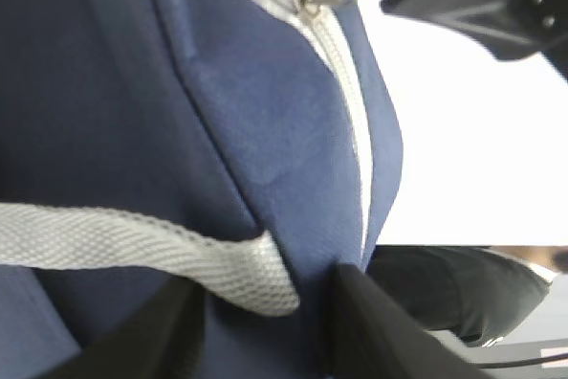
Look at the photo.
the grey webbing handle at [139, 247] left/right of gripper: Left.
